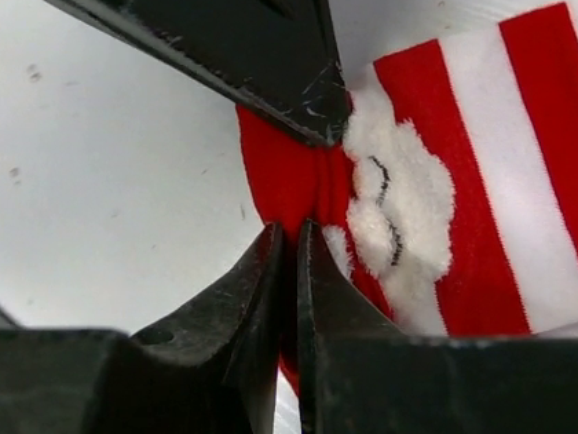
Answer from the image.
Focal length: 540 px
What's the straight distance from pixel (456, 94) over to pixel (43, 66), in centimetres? approx. 16.4 cm
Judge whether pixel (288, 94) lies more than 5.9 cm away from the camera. yes
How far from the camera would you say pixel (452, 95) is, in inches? approx. 5.6 in
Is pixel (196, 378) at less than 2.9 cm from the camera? no
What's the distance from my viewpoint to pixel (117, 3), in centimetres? approx. 9.6 cm
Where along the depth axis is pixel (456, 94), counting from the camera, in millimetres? approx. 141 mm
